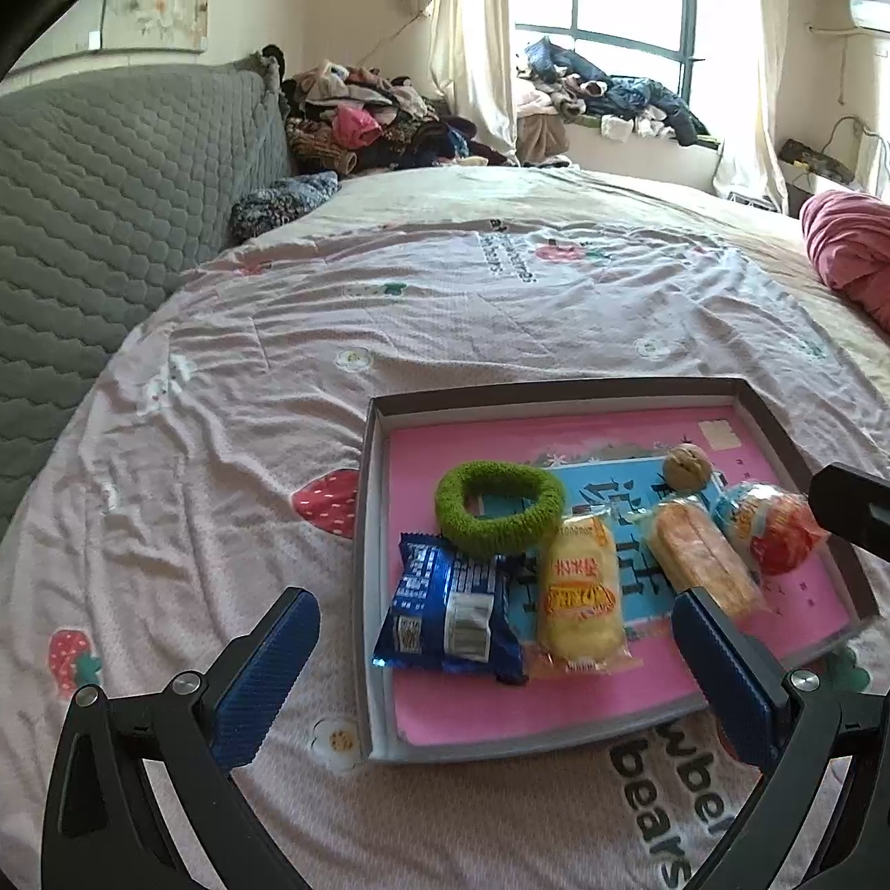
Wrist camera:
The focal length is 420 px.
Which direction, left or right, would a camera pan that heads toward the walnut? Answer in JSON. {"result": "right"}
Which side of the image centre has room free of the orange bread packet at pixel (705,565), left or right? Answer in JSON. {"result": "left"}
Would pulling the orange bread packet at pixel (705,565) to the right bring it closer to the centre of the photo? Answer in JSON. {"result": "no"}
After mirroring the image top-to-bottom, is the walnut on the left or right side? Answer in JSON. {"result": "right"}
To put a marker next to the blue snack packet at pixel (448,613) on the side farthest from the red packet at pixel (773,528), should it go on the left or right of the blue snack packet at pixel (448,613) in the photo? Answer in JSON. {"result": "left"}
